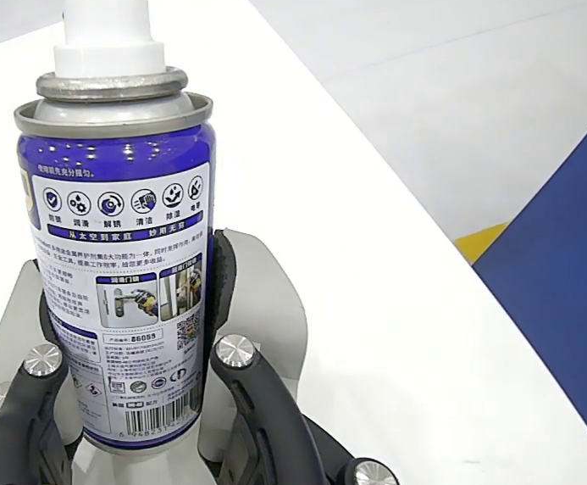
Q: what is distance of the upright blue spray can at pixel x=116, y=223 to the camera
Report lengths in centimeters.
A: The upright blue spray can at pixel x=116, y=223 sits about 7.0cm away.
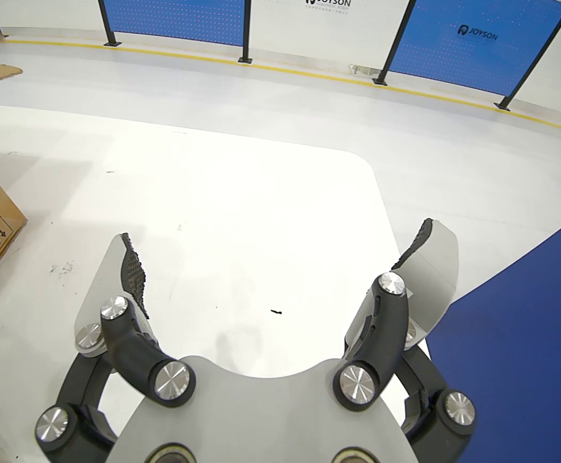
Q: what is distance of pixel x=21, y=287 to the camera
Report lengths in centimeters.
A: Pixel x=21, y=287 sits about 26.2cm away.
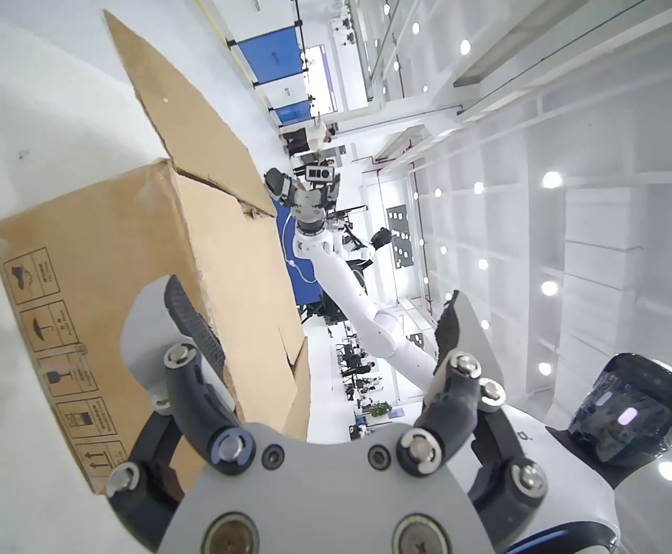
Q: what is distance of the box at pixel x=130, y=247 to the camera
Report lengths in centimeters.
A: The box at pixel x=130, y=247 sits about 16.1cm away.
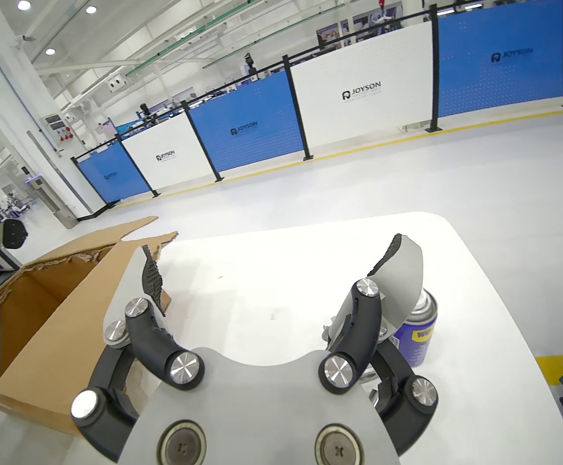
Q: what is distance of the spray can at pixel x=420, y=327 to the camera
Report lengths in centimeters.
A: The spray can at pixel x=420, y=327 sits about 17.8cm away.
